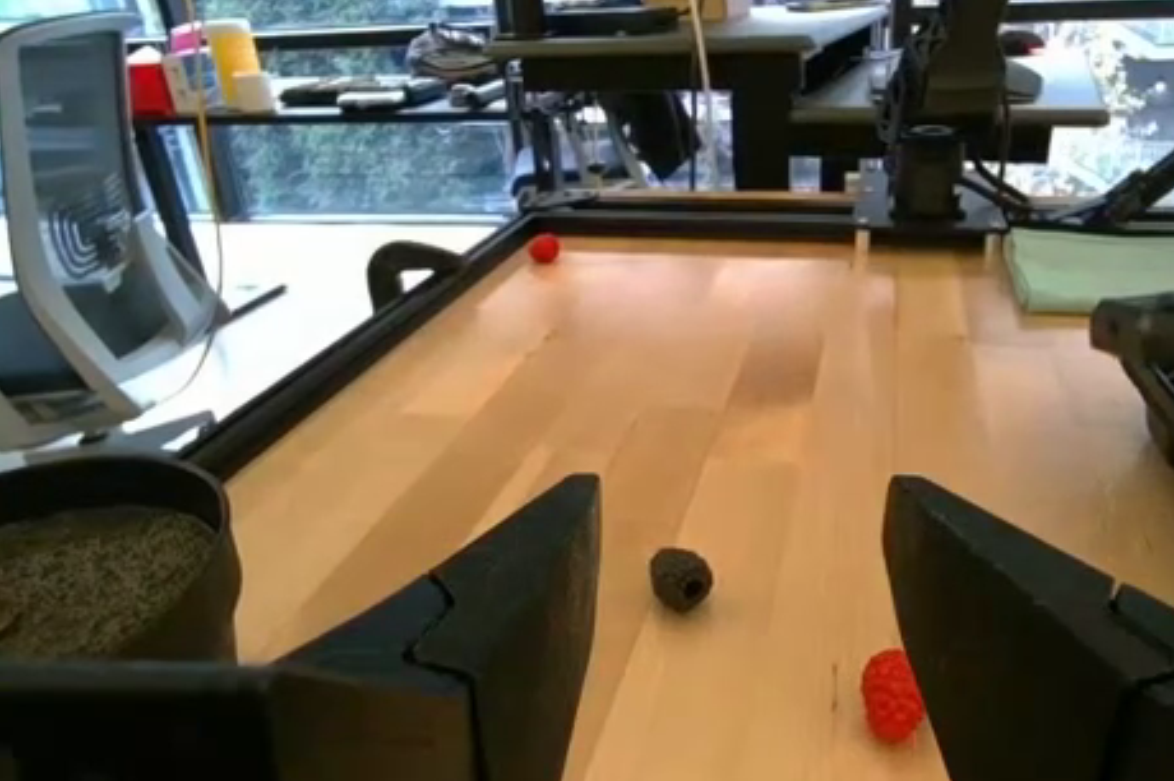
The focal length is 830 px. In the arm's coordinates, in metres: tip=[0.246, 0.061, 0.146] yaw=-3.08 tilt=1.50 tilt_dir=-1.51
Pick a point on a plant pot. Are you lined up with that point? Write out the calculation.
Plant pot: at (44, 570)
Where the gripper would land if it went straight down: below the picture
Gap right in the picture ~ -0.201 m
Gap up in the picture ~ 0.105 m
Picture right, in the arm's axes = (cos(yaw), sin(yaw)) = (cos(-3.08), sin(-3.08)) = (-0.998, -0.062)
Picture up, in the arm's axes = (-sin(yaw), cos(yaw)) = (0.062, -0.998)
Move = gap right * picture right + gap up * picture up = -0.201 * (-0.998, -0.062) + 0.105 * (0.062, -0.998) = (0.207, -0.092) m
Target = tip + move = (0.246, 0.061) + (0.207, -0.092) = (0.453, -0.031) m
Length of the move = sqrt(0.207**2 + (-0.092)**2) = 0.227 m
Lined up (within 0.02 m)? 0.227 >= 0.02, so no
